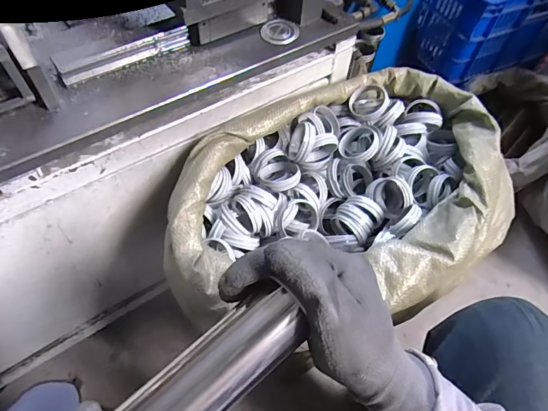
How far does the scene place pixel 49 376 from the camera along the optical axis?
77.6 centimetres

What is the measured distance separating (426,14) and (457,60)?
0.15m

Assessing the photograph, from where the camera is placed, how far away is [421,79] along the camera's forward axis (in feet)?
2.13

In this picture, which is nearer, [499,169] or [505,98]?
[499,169]

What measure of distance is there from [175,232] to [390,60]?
0.89 meters

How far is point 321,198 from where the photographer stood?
0.57 m

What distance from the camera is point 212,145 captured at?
52.5 cm

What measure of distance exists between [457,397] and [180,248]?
0.32m

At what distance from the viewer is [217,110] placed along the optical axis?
0.54m

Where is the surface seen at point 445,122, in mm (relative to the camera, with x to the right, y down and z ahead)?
(270, -131, 630)

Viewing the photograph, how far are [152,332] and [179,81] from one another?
56.4cm

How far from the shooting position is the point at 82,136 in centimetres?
44.6

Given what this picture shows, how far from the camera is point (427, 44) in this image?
1122 millimetres

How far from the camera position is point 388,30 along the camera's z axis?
1064 mm

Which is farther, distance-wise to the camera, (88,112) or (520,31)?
(520,31)

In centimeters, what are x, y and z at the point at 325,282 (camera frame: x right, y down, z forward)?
(3.4, 5.0, 25.8)

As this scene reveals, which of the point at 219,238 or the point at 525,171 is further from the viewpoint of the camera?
the point at 525,171

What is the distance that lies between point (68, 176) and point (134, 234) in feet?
0.59

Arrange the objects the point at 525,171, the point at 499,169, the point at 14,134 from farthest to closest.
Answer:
the point at 525,171 > the point at 499,169 > the point at 14,134

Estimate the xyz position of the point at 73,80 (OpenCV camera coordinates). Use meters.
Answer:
(-0.242, -0.152, 0.482)

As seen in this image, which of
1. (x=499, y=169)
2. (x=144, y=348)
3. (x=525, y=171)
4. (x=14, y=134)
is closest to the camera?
(x=14, y=134)

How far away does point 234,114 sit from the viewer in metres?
0.56

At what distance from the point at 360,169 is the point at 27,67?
0.45 metres
